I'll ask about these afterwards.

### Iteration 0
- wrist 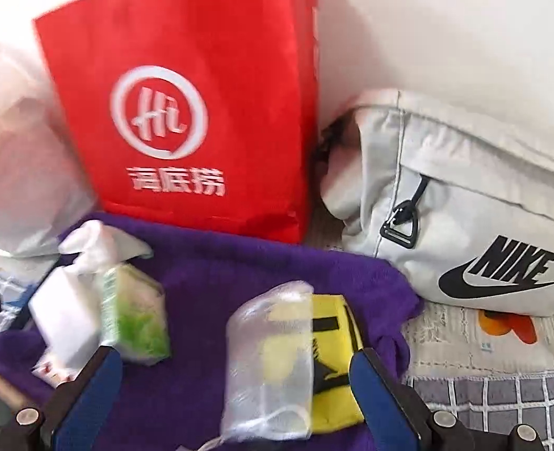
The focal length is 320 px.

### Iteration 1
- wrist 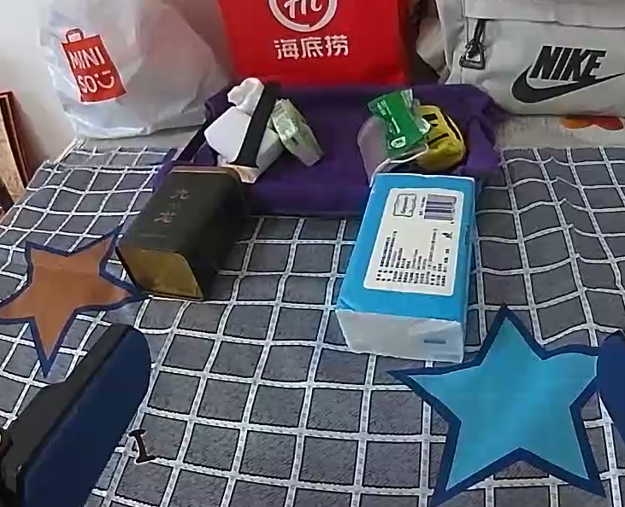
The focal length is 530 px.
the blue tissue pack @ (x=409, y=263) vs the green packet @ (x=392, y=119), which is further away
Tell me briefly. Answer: It would be the green packet.
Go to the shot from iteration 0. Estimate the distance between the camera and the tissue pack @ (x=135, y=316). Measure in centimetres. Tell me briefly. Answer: Roughly 22.3cm.
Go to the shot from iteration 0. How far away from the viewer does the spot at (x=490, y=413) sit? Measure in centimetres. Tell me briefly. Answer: 19.7cm.
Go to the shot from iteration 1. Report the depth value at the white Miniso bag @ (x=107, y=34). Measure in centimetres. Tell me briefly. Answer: Roughly 56.4cm from the viewpoint.
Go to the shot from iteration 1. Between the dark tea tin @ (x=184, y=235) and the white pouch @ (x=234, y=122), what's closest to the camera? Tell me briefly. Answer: Pretty sure it's the dark tea tin.
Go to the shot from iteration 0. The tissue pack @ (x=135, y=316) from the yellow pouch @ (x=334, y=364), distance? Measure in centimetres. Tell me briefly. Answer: The distance is about 15.3cm.
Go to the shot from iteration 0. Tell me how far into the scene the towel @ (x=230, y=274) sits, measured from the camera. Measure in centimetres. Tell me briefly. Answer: Roughly 30.3cm.
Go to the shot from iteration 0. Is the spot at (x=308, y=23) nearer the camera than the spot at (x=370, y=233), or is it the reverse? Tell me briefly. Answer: The spot at (x=308, y=23) is closest.
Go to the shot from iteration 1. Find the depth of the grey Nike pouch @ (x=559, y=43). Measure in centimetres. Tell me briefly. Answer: That's 52.5cm.
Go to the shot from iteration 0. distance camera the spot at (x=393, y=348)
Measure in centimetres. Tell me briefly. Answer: The spot at (x=393, y=348) sits about 21.6cm away.
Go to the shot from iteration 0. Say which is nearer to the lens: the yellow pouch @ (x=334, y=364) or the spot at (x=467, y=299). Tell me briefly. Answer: The yellow pouch @ (x=334, y=364) is the nearer one.
